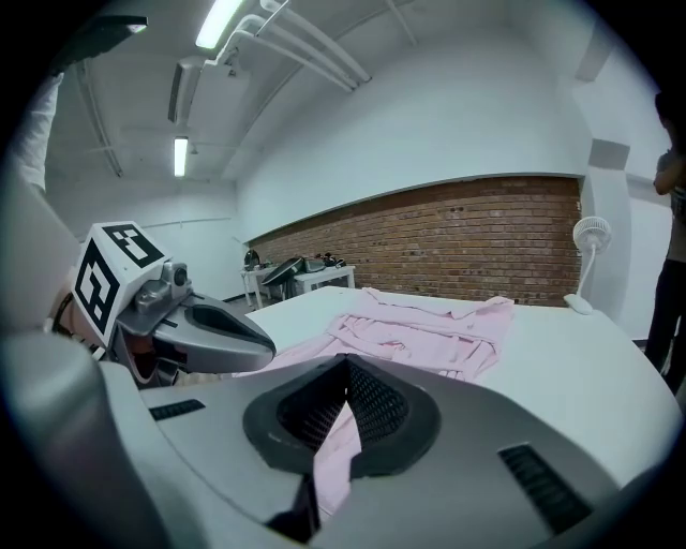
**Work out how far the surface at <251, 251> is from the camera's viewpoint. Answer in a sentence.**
Relative to the camera, the surface at <251, 251> sits at a depth of 9.0 ft.

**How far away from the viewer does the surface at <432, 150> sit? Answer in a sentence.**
The distance from the camera to the surface at <432, 150> is 3.3 ft.

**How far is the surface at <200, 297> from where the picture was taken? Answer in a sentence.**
From the viewpoint of this photo, the surface at <200, 297> is 0.5 ft away.

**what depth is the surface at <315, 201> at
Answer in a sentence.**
Along the camera's viewing axis, the surface at <315, 201> is 6.1 ft out.

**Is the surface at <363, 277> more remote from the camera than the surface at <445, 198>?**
Yes.

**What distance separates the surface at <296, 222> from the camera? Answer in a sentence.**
In this image, the depth of the surface at <296, 222> is roughly 7.5 ft.

